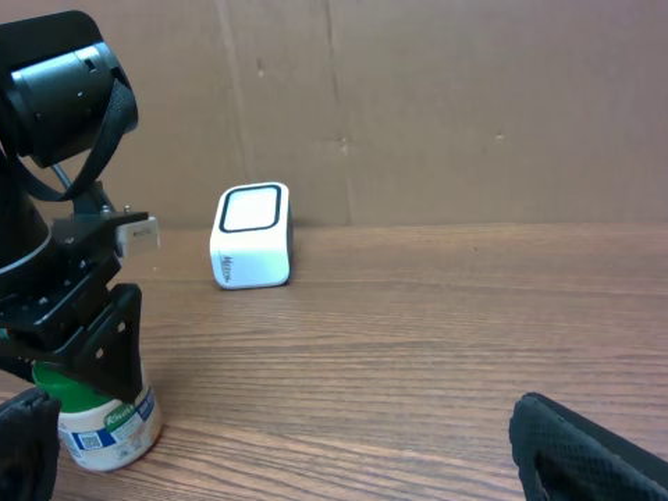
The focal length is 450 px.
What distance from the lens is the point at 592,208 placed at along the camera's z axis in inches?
22.59

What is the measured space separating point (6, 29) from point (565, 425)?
26.4 centimetres

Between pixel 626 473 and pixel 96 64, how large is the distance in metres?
0.261

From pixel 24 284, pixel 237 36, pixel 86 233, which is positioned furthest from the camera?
pixel 237 36

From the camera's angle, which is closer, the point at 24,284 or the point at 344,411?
the point at 24,284

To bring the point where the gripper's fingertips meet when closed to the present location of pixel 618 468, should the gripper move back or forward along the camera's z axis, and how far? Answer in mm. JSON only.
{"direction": "back", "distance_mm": 25}

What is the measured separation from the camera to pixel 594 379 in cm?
34.7

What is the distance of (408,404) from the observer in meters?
0.341

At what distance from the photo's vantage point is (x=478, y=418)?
1.062ft

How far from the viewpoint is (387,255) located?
55.9 centimetres

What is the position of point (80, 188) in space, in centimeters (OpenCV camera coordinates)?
(-14.6, -3.6, 24.8)

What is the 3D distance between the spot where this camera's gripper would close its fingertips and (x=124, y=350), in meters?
0.223

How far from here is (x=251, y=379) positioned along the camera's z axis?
0.380 m

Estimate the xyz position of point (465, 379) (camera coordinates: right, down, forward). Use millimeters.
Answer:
(101, 100, 358)

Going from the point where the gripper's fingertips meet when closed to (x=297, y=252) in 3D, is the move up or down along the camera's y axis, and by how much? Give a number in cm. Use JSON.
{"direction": "up", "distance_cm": 3.2}

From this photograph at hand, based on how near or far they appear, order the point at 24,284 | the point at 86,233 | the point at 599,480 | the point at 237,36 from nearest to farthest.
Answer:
the point at 599,480 < the point at 24,284 < the point at 86,233 < the point at 237,36

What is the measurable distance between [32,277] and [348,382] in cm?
24.0

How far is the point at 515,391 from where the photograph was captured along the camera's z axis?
1.122 ft

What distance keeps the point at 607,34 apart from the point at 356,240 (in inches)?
13.88

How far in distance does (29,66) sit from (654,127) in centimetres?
59.1

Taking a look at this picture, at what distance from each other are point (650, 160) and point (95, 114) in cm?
57.3

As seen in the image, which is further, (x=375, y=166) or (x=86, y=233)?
(x=375, y=166)

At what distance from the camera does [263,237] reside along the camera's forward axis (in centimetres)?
50.1

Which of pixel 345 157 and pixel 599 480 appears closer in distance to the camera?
pixel 599 480

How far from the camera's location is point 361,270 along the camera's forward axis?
0.533 metres

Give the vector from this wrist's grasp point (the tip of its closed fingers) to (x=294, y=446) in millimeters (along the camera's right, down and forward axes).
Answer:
(-20, 103, 221)

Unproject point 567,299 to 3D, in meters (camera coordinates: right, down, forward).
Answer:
(0.216, 0.046, 0.438)
